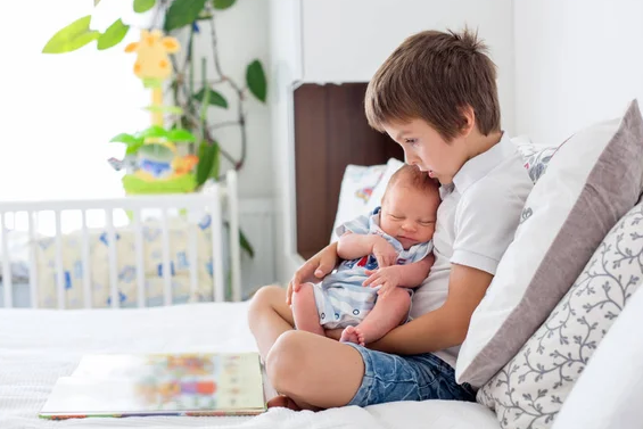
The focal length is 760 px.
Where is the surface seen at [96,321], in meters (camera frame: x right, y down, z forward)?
(-0.49, 0.23, 1.65)

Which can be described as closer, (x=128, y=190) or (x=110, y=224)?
(x=110, y=224)

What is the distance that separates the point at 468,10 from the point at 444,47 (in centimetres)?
107

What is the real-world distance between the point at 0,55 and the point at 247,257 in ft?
4.23

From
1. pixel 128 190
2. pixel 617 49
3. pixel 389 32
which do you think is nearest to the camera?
pixel 617 49

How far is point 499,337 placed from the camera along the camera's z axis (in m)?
0.96

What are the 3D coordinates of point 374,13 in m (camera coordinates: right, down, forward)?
(0.15, -0.58, 2.17)

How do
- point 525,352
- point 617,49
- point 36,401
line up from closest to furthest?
point 525,352 → point 36,401 → point 617,49

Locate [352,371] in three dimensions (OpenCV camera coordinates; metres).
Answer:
(0.04, 0.22, 1.07)

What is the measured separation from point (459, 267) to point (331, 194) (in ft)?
4.99

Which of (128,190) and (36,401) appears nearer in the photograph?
(36,401)

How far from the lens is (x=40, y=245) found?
245 centimetres

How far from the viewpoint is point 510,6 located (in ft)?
7.01

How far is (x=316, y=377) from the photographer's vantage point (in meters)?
1.05

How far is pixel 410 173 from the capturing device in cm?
128

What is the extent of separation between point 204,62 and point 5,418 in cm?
231

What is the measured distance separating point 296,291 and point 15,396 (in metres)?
0.46

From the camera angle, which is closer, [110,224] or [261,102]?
[110,224]

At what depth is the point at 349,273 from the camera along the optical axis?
1.30 metres

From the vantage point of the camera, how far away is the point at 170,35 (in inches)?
122

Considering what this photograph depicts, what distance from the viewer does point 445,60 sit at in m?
1.13

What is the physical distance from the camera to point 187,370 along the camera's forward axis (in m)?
1.23

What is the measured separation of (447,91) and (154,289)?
5.39 feet
